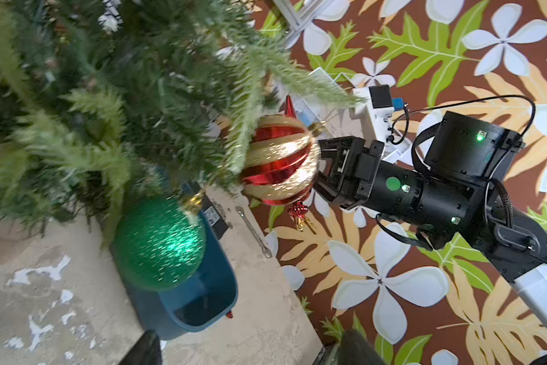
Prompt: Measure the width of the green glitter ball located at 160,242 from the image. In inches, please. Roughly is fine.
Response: About 2 in across.

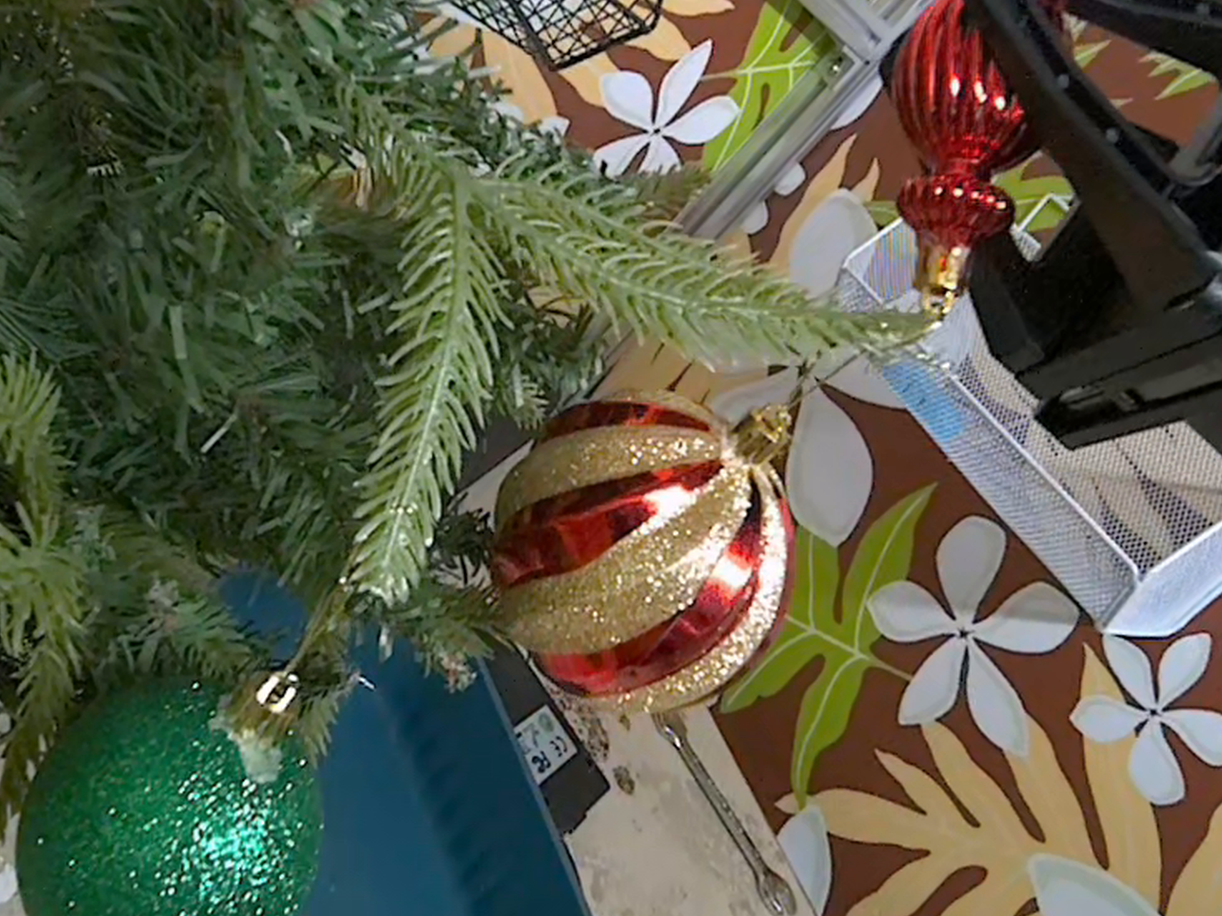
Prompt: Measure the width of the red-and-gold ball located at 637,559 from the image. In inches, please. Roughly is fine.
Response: About 3 in across.

